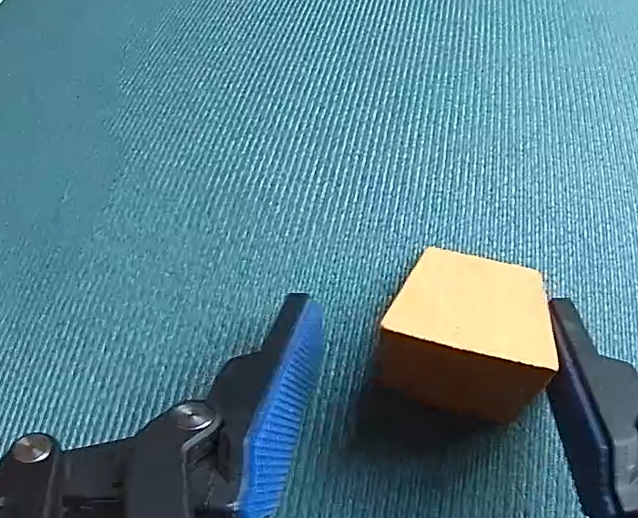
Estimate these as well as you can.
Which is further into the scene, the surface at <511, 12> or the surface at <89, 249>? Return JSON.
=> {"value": "surface at <511, 12>"}
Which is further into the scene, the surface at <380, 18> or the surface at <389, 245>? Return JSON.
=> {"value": "surface at <380, 18>"}
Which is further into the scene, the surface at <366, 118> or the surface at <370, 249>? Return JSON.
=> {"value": "surface at <366, 118>"}
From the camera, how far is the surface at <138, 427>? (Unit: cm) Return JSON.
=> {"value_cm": 12.6}
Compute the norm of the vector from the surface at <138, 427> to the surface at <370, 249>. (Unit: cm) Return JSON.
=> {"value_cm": 7.4}
